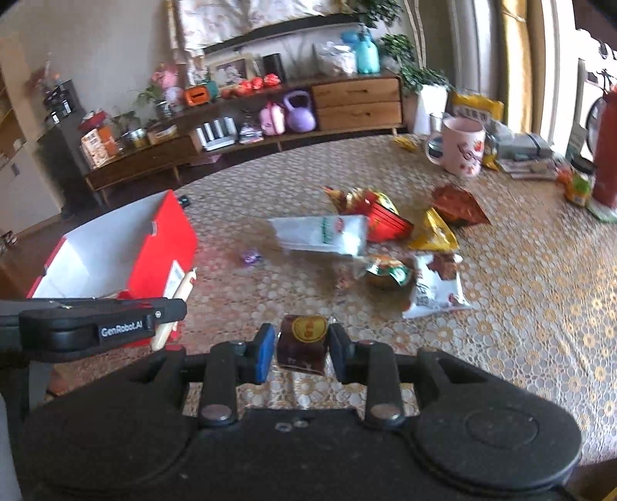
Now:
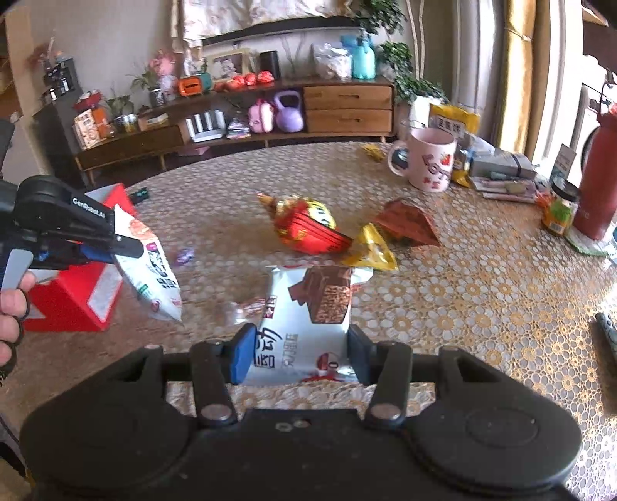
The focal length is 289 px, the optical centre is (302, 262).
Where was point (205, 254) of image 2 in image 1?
[272, 253]
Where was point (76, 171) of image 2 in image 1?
[88, 191]
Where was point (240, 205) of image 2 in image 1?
[292, 203]
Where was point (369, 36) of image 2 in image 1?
[369, 30]
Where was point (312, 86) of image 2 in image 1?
[320, 85]
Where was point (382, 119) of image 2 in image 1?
[392, 111]
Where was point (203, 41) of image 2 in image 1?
[205, 49]
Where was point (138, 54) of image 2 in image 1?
[138, 69]
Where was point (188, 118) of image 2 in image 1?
[198, 128]
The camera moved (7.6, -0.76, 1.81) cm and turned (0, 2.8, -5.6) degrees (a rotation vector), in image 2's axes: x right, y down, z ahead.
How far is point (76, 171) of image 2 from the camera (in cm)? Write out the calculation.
Same point in image 1: (88, 191)
Lens distortion: too large to triangulate
Estimated depth ≈ 188.9 cm
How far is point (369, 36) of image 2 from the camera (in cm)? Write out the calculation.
Same point in image 1: (369, 30)
Lens distortion: too large to triangulate
Estimated depth ≈ 129.6 cm
